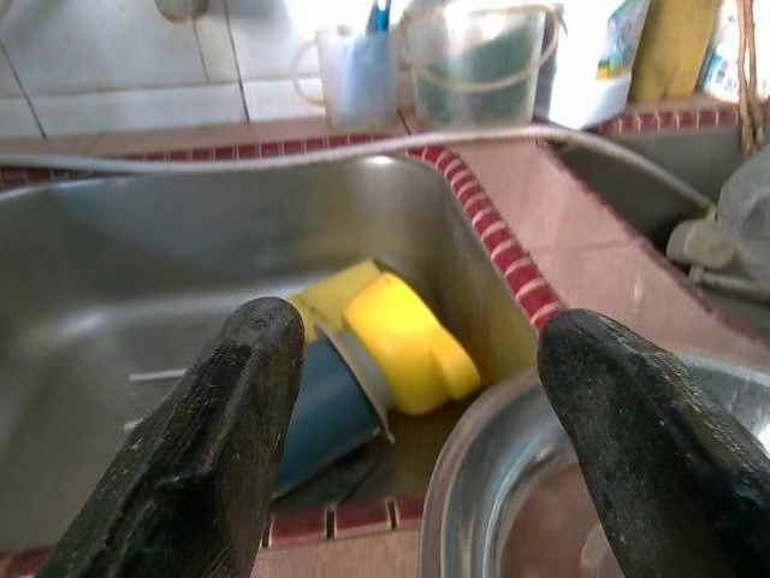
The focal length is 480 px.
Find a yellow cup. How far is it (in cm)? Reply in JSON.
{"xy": [428, 370], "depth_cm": 31.1}
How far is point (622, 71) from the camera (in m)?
0.402
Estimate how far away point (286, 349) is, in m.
0.091
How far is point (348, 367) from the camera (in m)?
0.313
